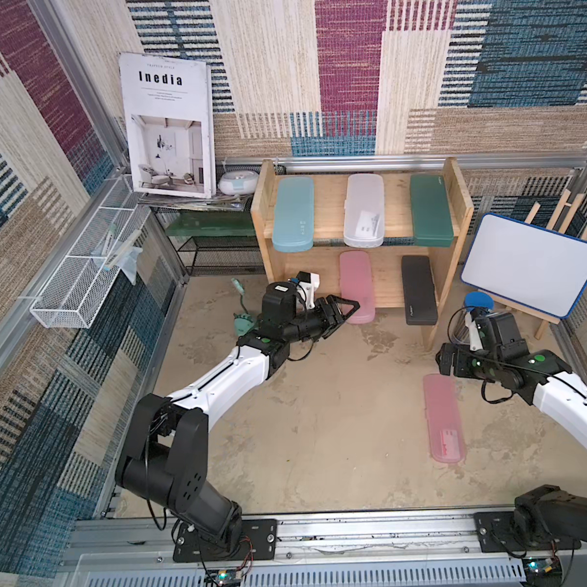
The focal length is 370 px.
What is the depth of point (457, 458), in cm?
84.5
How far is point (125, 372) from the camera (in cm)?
96.2
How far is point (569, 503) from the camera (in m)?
0.599
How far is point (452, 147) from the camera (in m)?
0.956
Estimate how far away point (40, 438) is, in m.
0.695
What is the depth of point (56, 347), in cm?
73.6
